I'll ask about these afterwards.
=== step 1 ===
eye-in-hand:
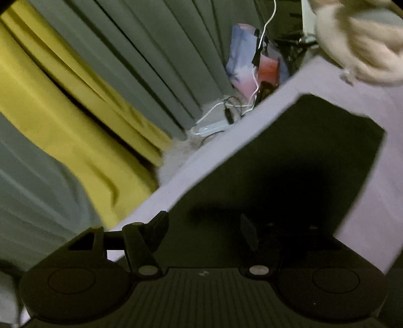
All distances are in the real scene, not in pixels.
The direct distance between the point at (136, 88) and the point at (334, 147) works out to 0.82 m.
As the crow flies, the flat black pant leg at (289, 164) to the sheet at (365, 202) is 0.11 m.
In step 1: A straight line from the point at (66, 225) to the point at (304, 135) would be 1.30 m long.
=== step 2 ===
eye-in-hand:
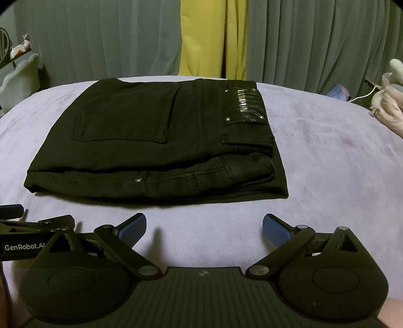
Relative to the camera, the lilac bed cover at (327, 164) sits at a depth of 0.24 m.
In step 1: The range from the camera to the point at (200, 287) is 0.05 m.
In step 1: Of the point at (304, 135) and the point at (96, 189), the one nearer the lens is the point at (304, 135).
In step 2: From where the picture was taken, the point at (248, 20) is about 0.81 m away.
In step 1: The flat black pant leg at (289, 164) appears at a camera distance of 0.23 m.
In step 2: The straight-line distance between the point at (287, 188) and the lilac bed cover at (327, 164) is 0.10 m.
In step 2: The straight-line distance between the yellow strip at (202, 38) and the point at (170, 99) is 0.86 m.
